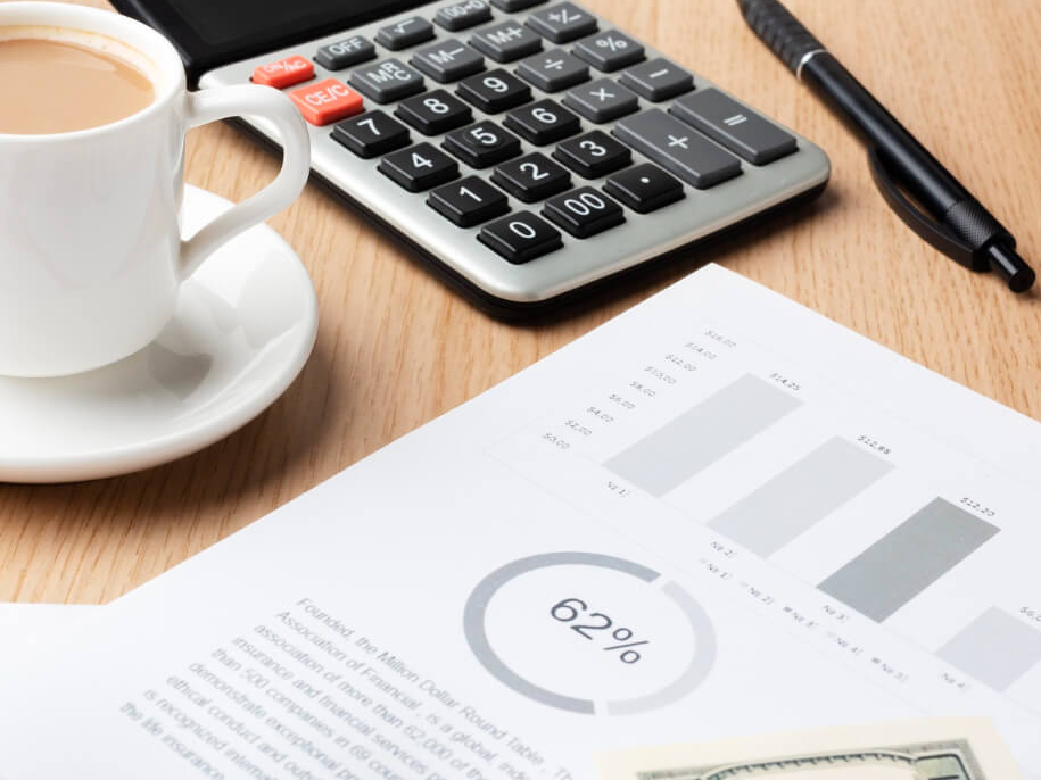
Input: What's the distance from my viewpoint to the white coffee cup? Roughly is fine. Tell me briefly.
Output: Looking through the camera, the white coffee cup is about 52 cm away.
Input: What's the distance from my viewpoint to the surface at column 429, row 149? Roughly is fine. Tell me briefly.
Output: Looking through the camera, the surface at column 429, row 149 is about 62 cm away.
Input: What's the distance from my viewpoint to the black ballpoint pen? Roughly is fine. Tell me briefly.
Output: Looking through the camera, the black ballpoint pen is about 65 cm away.
